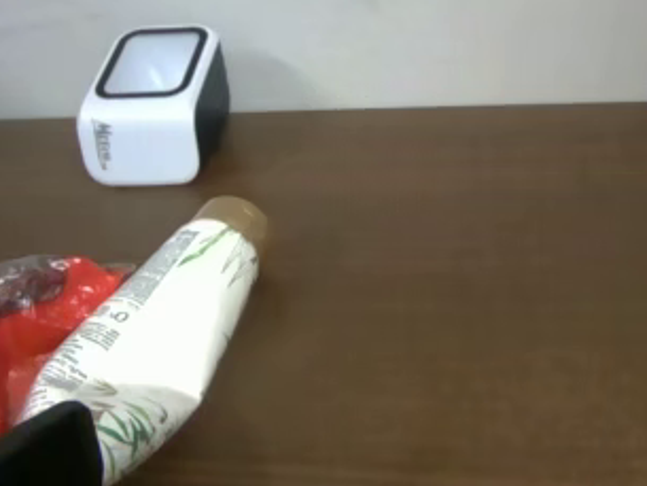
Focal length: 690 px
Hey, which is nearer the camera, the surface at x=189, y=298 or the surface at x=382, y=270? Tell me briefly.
The surface at x=189, y=298 is nearer the lens.
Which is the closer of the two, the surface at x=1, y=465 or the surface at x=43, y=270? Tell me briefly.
Pretty sure it's the surface at x=1, y=465.
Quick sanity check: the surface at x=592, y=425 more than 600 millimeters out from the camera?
nope
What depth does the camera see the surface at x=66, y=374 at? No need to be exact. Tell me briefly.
Depth: 308 millimeters.
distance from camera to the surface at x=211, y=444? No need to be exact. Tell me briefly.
It's roughly 327 millimeters from the lens.
